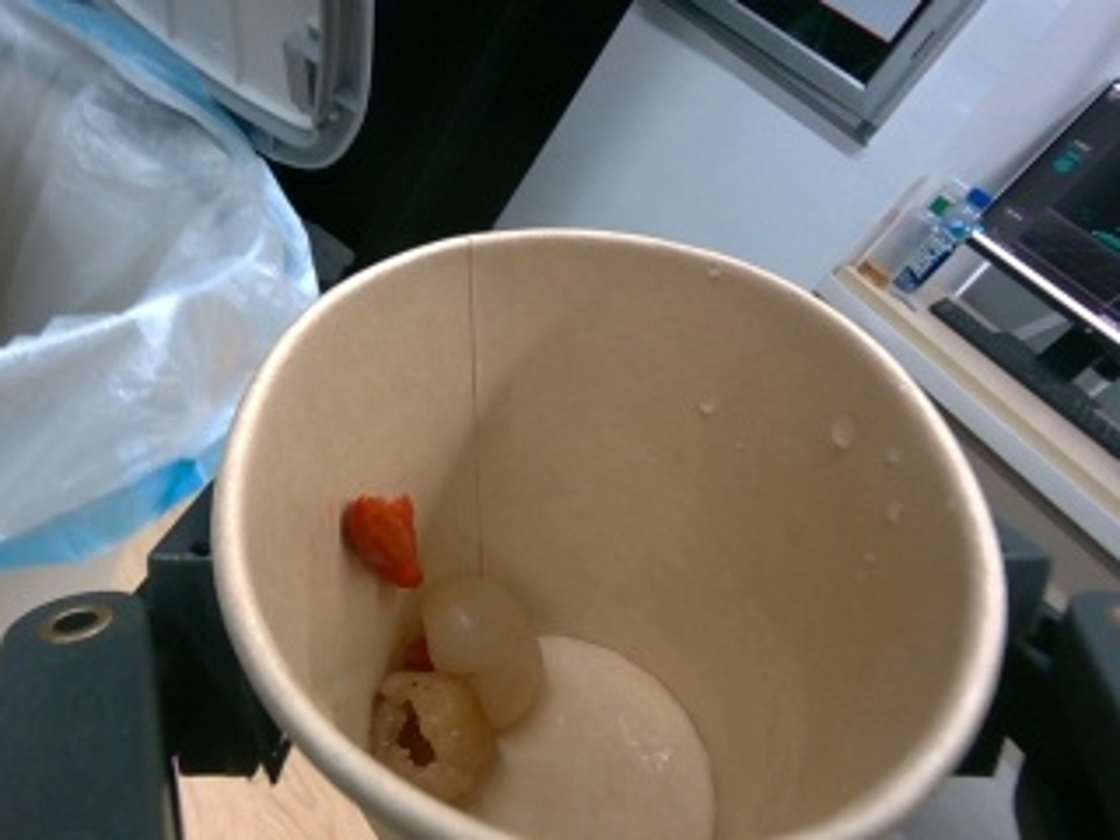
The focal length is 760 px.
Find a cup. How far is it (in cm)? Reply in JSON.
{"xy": [631, 526], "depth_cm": 13.4}
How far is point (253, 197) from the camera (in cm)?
27.3
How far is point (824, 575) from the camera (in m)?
0.09
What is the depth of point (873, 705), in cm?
7.6
